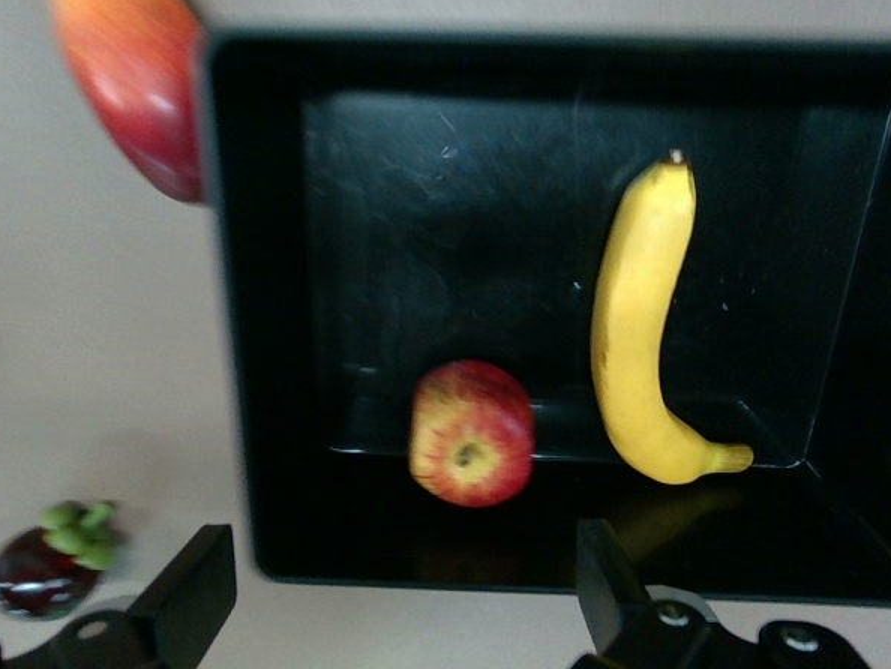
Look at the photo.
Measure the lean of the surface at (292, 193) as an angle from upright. 4 deg
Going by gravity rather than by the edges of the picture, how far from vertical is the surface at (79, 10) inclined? 68 deg
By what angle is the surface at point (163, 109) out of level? 8 deg
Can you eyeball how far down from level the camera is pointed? 69 deg
